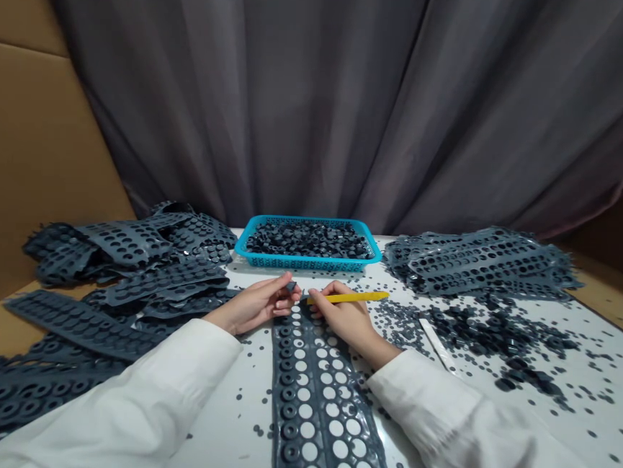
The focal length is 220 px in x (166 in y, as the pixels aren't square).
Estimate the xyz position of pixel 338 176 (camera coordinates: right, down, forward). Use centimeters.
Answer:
(5.6, -16.6, 49.3)

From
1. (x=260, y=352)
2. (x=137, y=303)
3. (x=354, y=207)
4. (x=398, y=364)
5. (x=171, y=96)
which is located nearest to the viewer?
(x=398, y=364)

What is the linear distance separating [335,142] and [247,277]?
1.268ft

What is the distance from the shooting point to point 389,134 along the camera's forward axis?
0.415 metres

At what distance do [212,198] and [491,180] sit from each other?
0.639 m

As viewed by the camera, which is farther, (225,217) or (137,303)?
(225,217)

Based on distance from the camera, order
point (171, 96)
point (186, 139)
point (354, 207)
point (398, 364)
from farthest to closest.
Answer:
1. point (354, 207)
2. point (186, 139)
3. point (171, 96)
4. point (398, 364)

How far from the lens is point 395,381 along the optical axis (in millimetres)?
238

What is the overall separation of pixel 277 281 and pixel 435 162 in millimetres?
454

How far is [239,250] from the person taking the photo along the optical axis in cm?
42.3

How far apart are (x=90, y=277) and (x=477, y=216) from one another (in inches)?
33.11

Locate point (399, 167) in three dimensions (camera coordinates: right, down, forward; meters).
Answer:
(0.173, -0.179, 0.469)

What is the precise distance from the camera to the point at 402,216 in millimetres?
590

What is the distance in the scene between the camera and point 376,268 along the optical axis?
488 millimetres

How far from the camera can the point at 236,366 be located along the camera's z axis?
274 millimetres

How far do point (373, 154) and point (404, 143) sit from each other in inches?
2.24

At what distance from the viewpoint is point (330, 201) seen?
0.530 meters

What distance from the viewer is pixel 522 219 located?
0.607m

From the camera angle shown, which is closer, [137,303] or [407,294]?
[137,303]

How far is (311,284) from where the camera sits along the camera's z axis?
1.389 feet

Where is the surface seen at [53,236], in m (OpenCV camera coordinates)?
(-0.467, 0.006, 0.366)

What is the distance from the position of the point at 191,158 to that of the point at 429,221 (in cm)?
60.6

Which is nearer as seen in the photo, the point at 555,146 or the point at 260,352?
the point at 260,352
